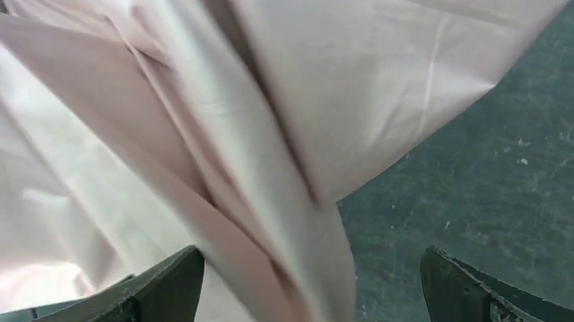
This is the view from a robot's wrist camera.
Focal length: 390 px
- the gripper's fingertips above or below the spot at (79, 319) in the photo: above
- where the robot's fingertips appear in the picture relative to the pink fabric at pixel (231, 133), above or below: below
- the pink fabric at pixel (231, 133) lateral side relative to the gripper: left
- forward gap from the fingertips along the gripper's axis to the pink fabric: 2.2cm
